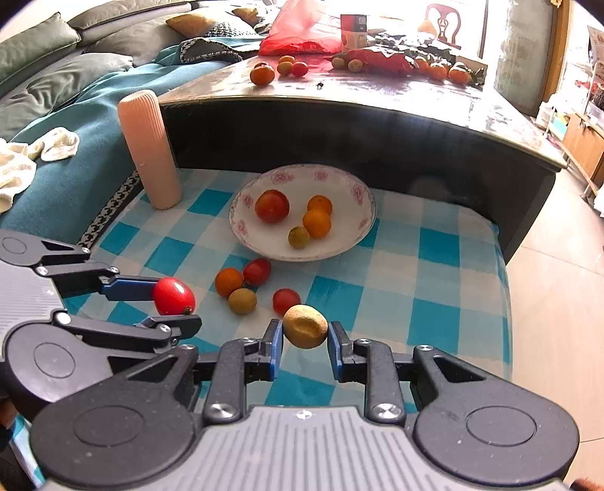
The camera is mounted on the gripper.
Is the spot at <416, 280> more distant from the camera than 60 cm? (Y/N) N
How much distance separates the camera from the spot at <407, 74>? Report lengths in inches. Depth: 16.3 in.
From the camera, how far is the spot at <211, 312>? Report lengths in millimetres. It's 294 mm away.
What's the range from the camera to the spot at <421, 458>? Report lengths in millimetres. It's 40 mm away.
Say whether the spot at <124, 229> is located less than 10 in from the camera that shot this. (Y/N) N
